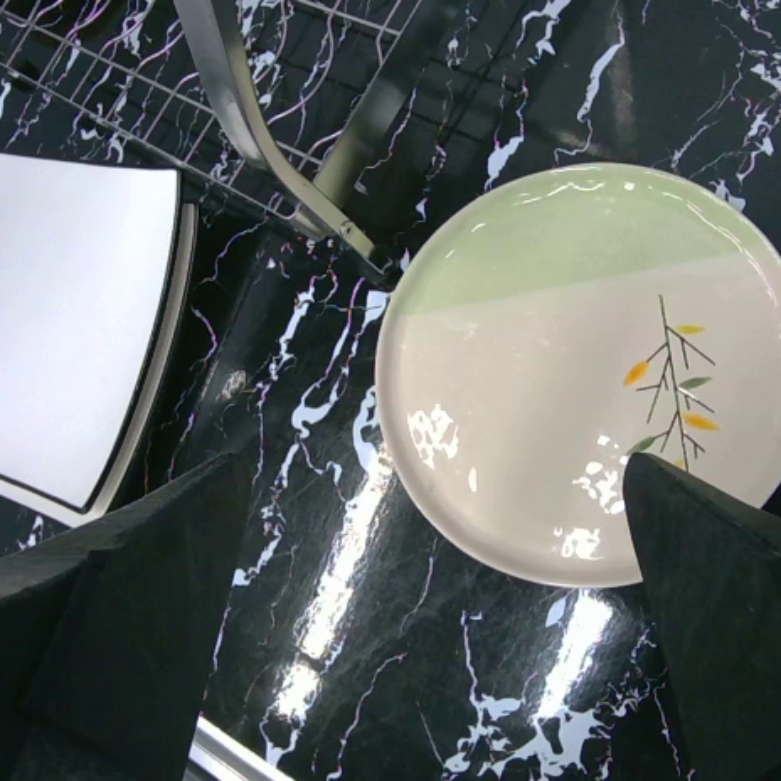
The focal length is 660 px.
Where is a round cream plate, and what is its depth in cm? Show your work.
Pixel: (598, 313)
Edges: (406, 486), (774, 252)
Apparent size = sqrt((774 - 406)^2 + (486 - 252)^2) = 436 px
Real size ≈ 20.9 cm
Distance = focal length * real size / apparent size = 660 * 20.9 / 436 = 31.6 cm
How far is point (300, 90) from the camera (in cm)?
42.8
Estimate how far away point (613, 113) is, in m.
0.355
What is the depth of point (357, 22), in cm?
42.3
